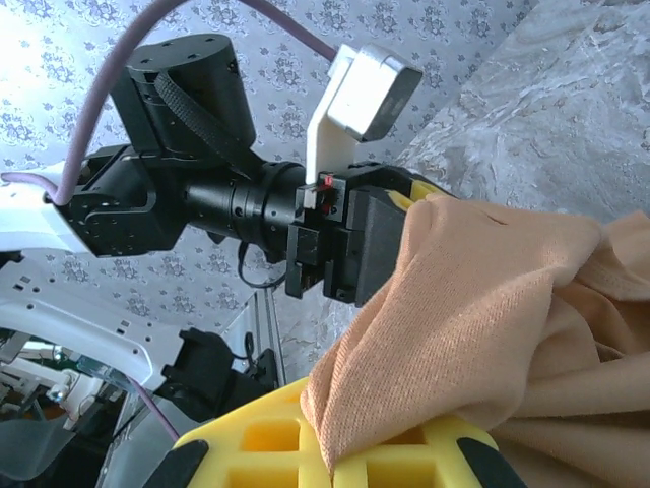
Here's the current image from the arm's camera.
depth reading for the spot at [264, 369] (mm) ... 575
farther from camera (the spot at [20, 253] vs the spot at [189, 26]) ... spot at [189, 26]
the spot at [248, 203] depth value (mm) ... 240
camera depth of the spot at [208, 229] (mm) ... 271
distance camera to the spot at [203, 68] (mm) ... 203
